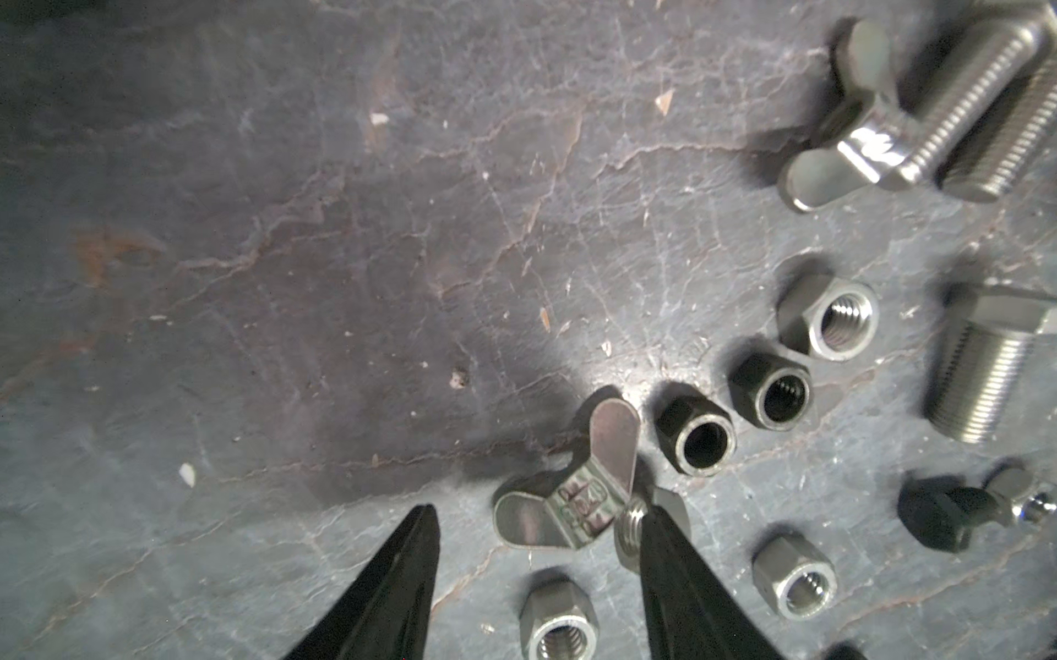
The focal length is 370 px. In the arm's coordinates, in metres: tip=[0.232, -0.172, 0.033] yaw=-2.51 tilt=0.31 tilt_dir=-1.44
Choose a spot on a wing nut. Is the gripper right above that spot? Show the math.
Wing nut: pixel (572, 502)
Going straight down, the gripper lands at: (521, 481)
Offset right in the picture ≈ 0.014 m
Offset up in the picture ≈ -0.001 m
Picture right, in the arm's axes = (cos(yaw), sin(yaw)) = (cos(-2.51), sin(-2.51)) = (-0.807, -0.590)
Picture up, in the arm's axes = (-sin(yaw), cos(yaw)) = (0.590, -0.807)
Move = offset right × picture right + offset up × picture up = 0.014 × (-0.807, -0.590) + (-0.001) × (0.590, -0.807) = (-0.012, -0.007) m
Goal = tip + move = (0.232, -0.172) + (-0.012, -0.007) = (0.220, -0.179) m
Length of the move = √((-0.012)² + (-0.007)²) = 0.014 m
Lined up (within 0.02 m)? 0.014 < 0.02, so yes
